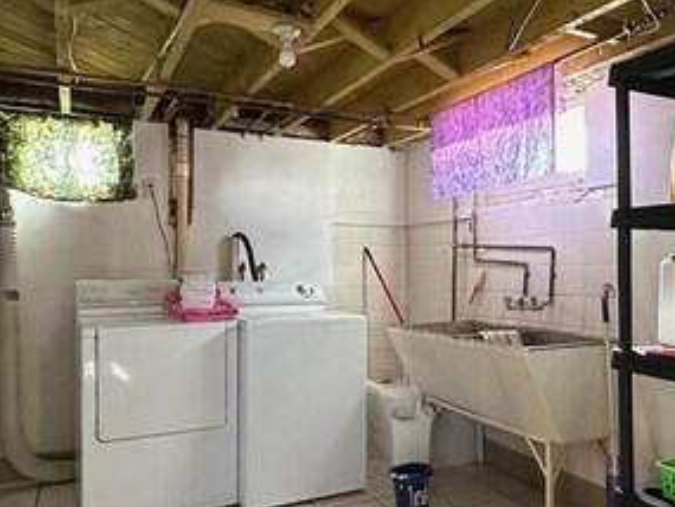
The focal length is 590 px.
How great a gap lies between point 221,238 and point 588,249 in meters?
2.34

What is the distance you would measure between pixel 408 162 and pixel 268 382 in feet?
7.00

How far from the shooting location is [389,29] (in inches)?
107

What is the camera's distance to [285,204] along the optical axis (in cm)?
420

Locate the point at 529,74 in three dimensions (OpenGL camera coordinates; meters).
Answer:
(0.99, 0.90, -2.93)

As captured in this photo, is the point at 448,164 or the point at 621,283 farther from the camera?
the point at 448,164

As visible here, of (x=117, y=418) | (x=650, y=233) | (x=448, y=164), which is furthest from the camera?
(x=448, y=164)

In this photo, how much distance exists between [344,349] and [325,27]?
5.26 ft

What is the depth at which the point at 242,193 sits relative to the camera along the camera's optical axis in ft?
13.4

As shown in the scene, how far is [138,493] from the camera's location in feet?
9.49

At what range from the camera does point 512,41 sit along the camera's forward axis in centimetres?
236

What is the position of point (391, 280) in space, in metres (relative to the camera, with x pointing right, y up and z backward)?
(0.44, -0.21, -4.45)

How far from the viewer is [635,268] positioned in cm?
246

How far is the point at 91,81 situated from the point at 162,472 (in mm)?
2037

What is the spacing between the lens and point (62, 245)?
370cm

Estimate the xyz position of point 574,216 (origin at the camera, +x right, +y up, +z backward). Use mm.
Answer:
(1214, 183, -2888)

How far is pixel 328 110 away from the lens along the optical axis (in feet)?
12.5

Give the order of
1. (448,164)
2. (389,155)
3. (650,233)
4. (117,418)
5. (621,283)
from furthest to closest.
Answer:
1. (389,155)
2. (448,164)
3. (117,418)
4. (650,233)
5. (621,283)

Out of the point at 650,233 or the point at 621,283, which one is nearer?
the point at 621,283

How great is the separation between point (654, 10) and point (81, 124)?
10.5 ft

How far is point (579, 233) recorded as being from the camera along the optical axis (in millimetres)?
2856

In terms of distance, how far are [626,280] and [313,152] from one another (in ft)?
9.19
